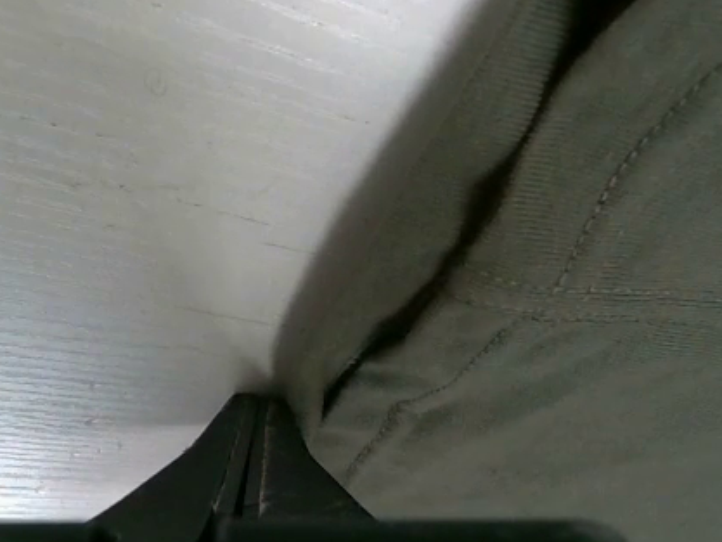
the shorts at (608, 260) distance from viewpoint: 13cm
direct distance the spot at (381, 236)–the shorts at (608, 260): 4cm
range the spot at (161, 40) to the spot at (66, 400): 8cm
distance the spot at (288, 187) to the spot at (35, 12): 4cm
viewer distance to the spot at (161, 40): 9cm
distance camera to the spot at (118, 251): 11cm
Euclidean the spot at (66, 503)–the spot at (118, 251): 9cm
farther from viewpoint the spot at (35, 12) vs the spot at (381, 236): the spot at (381, 236)
